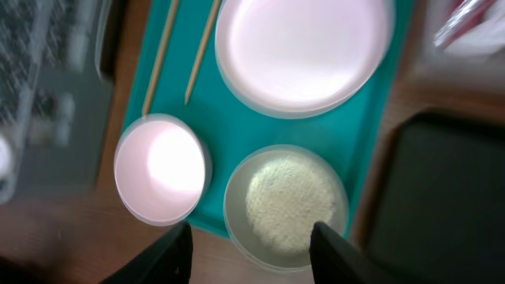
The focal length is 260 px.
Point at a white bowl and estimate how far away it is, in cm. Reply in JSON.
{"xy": [162, 160], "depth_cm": 31.7}
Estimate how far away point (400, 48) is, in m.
0.265
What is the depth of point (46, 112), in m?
0.295
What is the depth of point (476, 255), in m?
0.245
